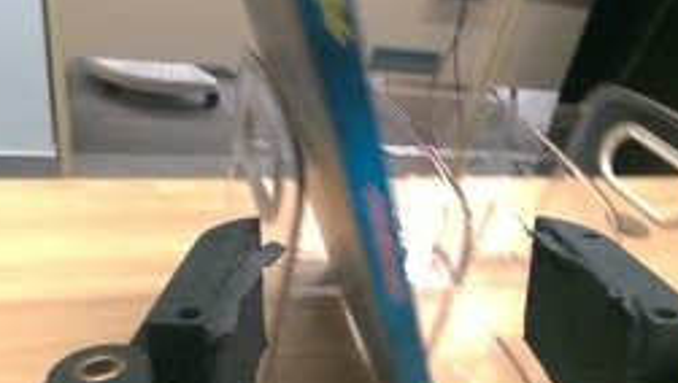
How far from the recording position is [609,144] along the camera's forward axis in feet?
1.22

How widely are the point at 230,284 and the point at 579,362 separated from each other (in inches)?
2.05

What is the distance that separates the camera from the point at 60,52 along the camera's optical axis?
132.4 cm

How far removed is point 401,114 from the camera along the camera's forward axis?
36.1cm

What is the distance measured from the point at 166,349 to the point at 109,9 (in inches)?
56.23

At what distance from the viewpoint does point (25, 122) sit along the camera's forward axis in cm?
136.6

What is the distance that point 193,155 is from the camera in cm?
170.5

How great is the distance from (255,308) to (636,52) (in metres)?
1.58

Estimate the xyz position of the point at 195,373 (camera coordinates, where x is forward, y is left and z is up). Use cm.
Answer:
(6.9, 1.7, -2.2)

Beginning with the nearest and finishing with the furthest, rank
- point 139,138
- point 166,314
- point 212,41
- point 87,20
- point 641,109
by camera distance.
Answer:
point 166,314 < point 641,109 < point 87,20 < point 212,41 < point 139,138

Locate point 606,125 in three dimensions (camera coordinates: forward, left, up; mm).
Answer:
(373, -169, 41)

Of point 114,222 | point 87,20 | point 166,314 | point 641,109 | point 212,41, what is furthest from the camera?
point 212,41

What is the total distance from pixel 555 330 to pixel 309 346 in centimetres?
25.2

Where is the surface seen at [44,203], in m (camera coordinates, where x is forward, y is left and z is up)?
(0.398, 0.202, -0.009)

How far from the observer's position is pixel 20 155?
1.40 m

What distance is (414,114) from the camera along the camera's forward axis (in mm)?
364

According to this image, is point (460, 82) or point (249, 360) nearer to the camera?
point (249, 360)

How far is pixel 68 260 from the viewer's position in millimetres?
354

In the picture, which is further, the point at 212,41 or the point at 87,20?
the point at 212,41

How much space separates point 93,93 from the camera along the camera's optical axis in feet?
6.29

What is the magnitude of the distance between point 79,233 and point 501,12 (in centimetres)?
148.8

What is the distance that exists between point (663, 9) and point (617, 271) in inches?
61.34

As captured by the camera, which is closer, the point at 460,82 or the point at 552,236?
the point at 552,236
